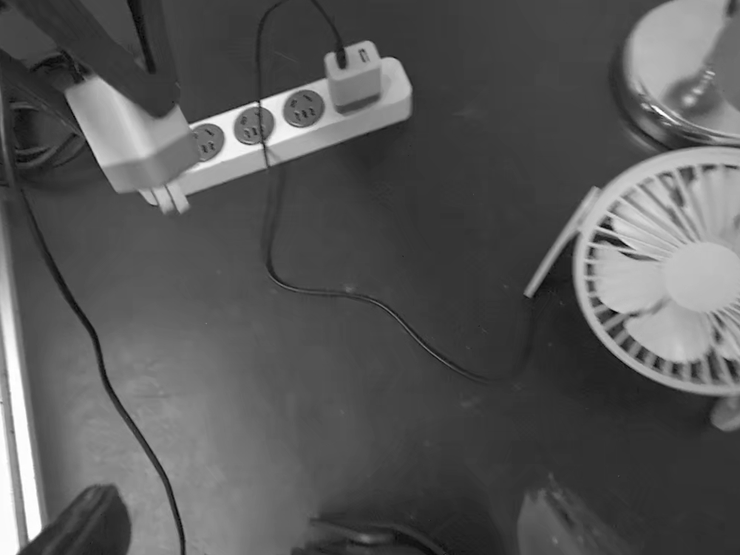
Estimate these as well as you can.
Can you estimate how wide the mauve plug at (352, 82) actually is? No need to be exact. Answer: Close to 4 centimeters.
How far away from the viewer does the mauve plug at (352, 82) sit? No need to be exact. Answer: Estimated at 40 centimeters.
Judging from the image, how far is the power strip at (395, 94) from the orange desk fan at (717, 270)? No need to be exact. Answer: That's roughly 25 centimeters.
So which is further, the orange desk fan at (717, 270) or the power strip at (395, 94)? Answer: The power strip is more distant.
